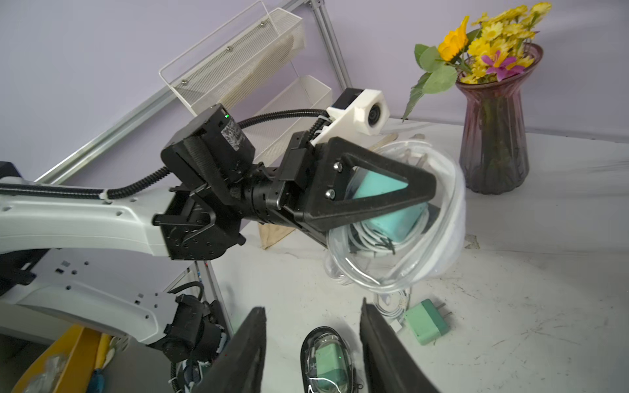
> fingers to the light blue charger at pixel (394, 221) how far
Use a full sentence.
The light blue charger at pixel (394, 221) sits 0.081 m from the gripper's fingertips.
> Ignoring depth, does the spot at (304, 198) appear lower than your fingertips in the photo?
No.
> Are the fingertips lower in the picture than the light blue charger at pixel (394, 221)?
Yes.
